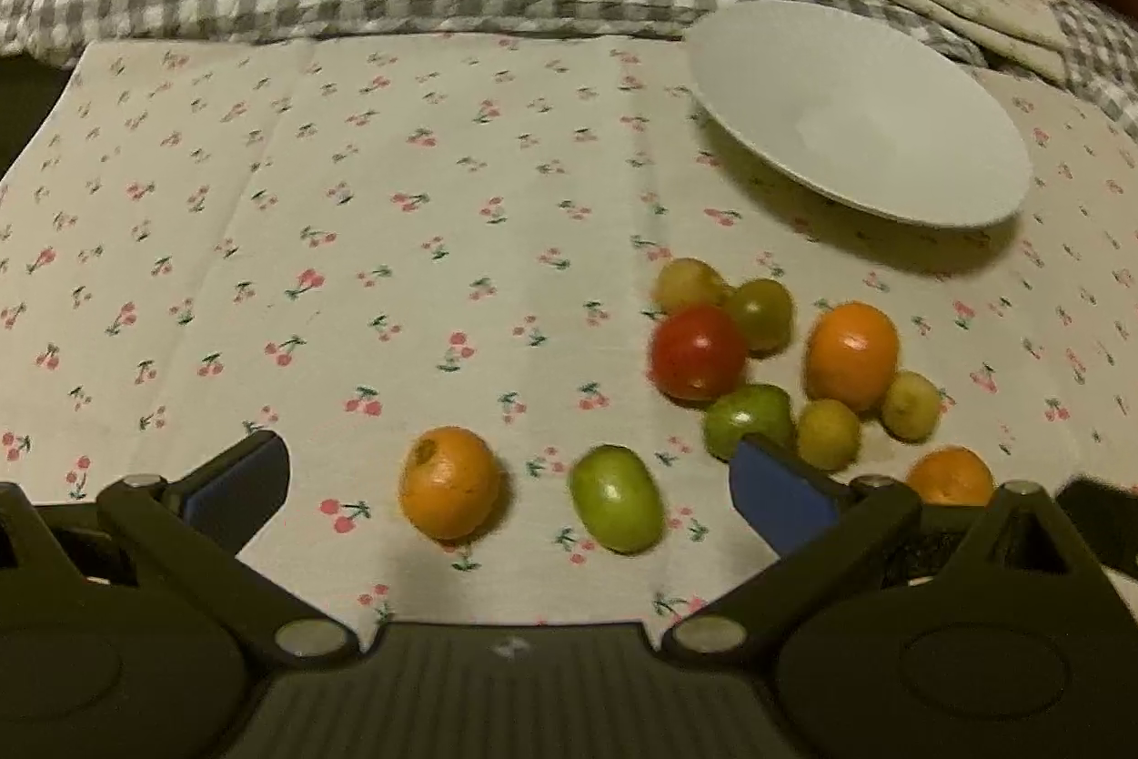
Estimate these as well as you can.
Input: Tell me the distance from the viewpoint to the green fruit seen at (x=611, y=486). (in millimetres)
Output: About 201 mm.
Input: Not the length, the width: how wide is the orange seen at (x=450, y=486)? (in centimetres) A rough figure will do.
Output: About 3 cm.
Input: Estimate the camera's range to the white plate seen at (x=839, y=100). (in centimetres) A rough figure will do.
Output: About 38 cm.
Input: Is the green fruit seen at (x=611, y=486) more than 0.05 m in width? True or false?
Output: False.
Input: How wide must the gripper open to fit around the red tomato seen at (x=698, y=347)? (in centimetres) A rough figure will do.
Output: About 4 cm.
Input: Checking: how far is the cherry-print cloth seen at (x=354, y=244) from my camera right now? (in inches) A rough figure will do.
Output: About 12 in.
